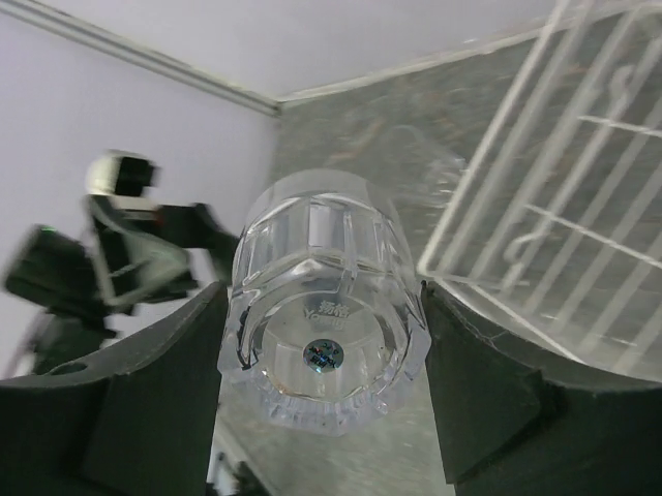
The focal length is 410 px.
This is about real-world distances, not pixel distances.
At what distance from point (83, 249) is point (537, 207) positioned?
45.8 centimetres

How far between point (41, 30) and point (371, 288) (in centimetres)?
85.3

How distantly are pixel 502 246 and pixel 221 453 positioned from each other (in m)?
0.741

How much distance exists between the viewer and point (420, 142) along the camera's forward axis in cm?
53.9

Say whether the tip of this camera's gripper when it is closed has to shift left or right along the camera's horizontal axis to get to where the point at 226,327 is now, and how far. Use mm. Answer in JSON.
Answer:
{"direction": "left", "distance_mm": 31}

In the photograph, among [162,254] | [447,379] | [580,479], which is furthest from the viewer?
[162,254]

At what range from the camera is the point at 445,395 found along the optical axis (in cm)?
12.0

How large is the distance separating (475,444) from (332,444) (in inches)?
21.85

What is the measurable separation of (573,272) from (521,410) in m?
0.347

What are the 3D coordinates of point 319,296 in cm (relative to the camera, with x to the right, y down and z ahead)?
(-0.3, 1.4, 11.9)

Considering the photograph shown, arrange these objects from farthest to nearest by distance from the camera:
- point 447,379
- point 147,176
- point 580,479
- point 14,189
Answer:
1. point 14,189
2. point 147,176
3. point 447,379
4. point 580,479

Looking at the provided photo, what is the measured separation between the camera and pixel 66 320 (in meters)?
0.395

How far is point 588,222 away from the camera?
362 millimetres

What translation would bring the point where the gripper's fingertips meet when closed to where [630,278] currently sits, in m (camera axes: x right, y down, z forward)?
(0.250, 0.007, 0.181)

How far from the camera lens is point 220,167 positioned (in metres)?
0.903

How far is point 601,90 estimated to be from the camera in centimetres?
36.8

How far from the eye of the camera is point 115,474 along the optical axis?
72 mm

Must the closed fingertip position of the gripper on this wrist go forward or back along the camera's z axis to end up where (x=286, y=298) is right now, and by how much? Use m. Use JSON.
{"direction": "back", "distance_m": 0.031}

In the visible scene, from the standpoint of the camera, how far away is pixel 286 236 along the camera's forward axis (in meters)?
0.132

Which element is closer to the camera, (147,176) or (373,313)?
(373,313)

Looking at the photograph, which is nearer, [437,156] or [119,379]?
[119,379]

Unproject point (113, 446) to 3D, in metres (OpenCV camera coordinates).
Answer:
(-0.037, 0.033, 0.067)

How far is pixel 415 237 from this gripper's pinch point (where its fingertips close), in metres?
0.392

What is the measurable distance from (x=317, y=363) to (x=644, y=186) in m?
0.345

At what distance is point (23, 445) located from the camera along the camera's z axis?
52mm

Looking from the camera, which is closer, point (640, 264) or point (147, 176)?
point (640, 264)

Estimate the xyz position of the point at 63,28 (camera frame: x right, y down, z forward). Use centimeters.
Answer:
(-46.2, -38.2, 69.1)
